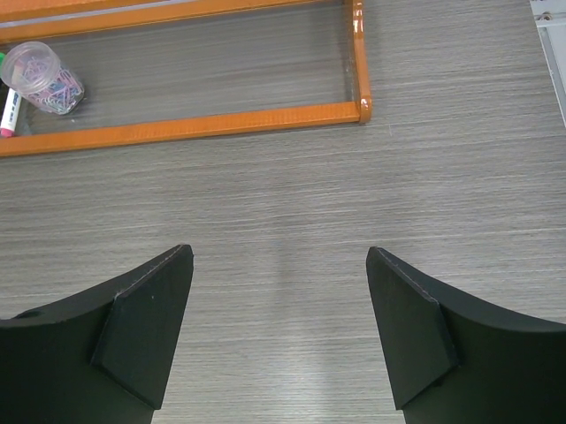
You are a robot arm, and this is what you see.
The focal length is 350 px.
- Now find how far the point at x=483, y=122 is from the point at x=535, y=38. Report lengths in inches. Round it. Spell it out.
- Five inches.
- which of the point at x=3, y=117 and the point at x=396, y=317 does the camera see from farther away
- The point at x=3, y=117.
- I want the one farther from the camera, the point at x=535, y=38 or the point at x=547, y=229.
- The point at x=535, y=38.
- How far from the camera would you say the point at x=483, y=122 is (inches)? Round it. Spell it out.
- Fourteen inches.
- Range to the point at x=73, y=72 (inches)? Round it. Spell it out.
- Sixteen inches.
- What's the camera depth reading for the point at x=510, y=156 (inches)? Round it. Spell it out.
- Fourteen inches.
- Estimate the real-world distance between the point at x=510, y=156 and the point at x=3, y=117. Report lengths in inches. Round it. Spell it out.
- Twenty-two inches.
